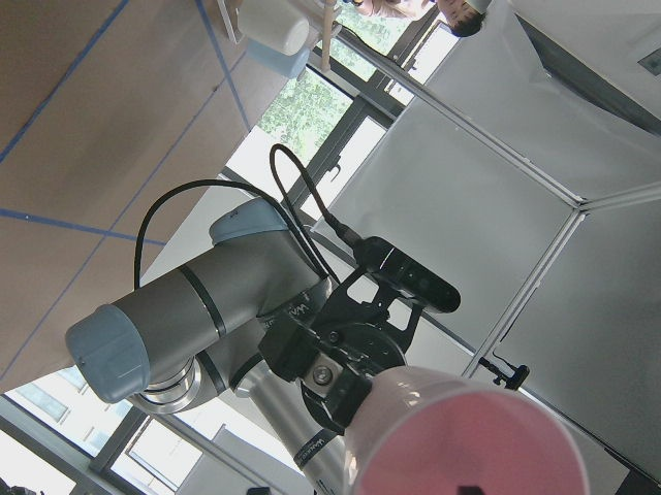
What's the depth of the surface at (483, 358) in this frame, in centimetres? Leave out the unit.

135.8

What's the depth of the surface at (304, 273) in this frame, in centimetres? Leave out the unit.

51.4

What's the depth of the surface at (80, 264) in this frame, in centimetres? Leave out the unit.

92.6

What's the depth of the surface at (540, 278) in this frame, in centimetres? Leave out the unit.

139.9

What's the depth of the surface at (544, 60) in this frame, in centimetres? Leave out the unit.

284.7

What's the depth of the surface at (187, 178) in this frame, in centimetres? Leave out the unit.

115.1

